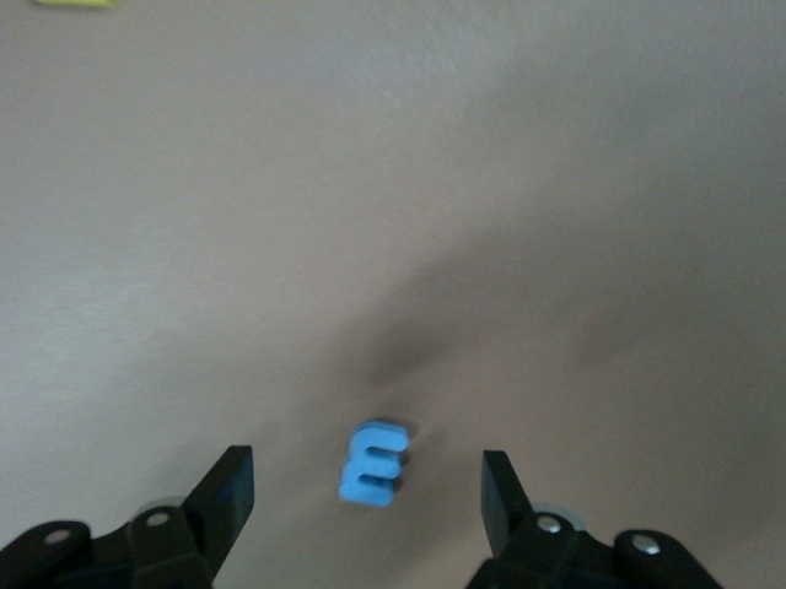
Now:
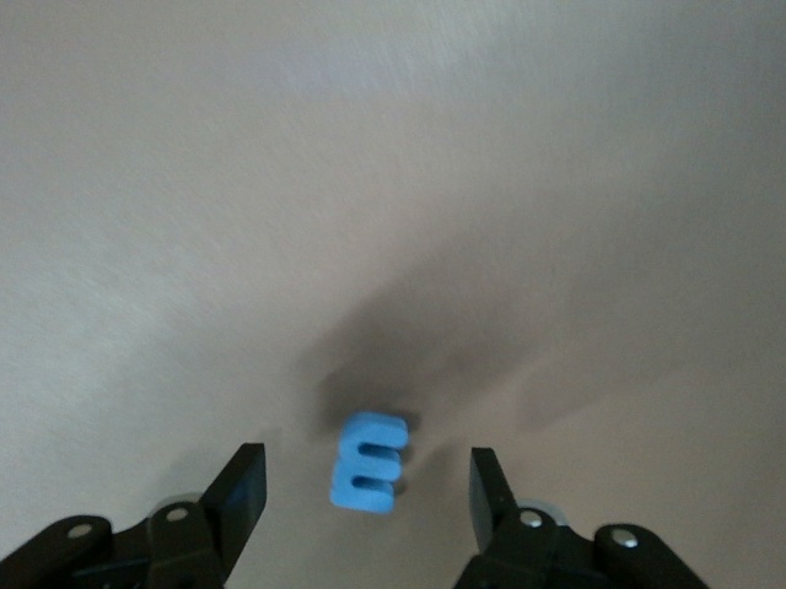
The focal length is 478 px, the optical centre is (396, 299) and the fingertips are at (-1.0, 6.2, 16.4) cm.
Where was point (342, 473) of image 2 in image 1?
[345, 471]
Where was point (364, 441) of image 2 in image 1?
[368, 443]
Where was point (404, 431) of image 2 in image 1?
[404, 436]
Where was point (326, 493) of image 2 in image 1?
[327, 489]
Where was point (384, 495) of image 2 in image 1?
[388, 491]
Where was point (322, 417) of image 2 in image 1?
[323, 421]
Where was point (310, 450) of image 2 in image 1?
[311, 449]
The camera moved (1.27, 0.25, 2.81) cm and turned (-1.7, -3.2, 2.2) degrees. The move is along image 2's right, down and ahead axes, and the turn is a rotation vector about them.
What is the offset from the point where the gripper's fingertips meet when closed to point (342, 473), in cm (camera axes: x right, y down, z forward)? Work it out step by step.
In image 1: (345, 471)
Lens distortion: small
Corrected for the turn = (345, 471) rotated by (1.7, 3.2, -2.2) degrees = (379, 456)
Disparity in x = 379 − 342 = 37 px
Pixels from centre = 379 − 396 = -17 px
Depth = (focal length × move right − pixels from centre × move ahead) ÷ disparity = (478 × 1.27 − (-17) × 2.81) ÷ 37 = (607.06 − (-47.77)) ÷ 37 = 654.83 ÷ 37 = 17.7 cm
Right of the camera = (x − centre x) × depth ÷ focal length = (342 − 396) × 17.7 ÷ 478 = -2.0 cm
Down from the camera = (y − centre y) × depth ÷ focal length = (473 − 299) × 17.7 ÷ 478 = 6.4 cm
Offset = (right, down, depth) − fingertips = (-2.0, 6.4, 17.7) − (-1.0, 6.2, 16.4) = (-1.0, 0.2, 1.3) cm
Would closing now pinch that exact spot? maybe
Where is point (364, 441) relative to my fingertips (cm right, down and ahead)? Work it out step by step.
In image 1: (368, 443)
Lens distortion: small
Corrected for the turn = (368, 443) rotated by (1.7, 3.2, -2.2) degrees = (400, 428)
Disparity in x = 400 − 364 = 36 px
Pixels from centre = 400 − 396 = 4 px
Depth = (focal length × move right − pixels from centre × move ahead) ÷ disparity = (478 × 1.27 − 4 × 2.81) ÷ 36 = (607.06 − 11.24) ÷ 36 = 595.82 ÷ 36 = 16.6 cm
Right of the camera = (x − centre x) × depth ÷ focal length = (364 − 396) × 16.6 ÷ 478 = -1.1 cm
Down from the camera = (y − centre y) × depth ÷ focal length = (441 − 299) × 16.6 ÷ 478 = 4.9 cm
Offset = (right, down, depth) − fingertips = (-1.1, 4.9, 16.6) − (-1.0, 6.2, 16.4) = (-0.1, -1.3, 0.2) cm
Would closing now pinch that exact spot? maybe
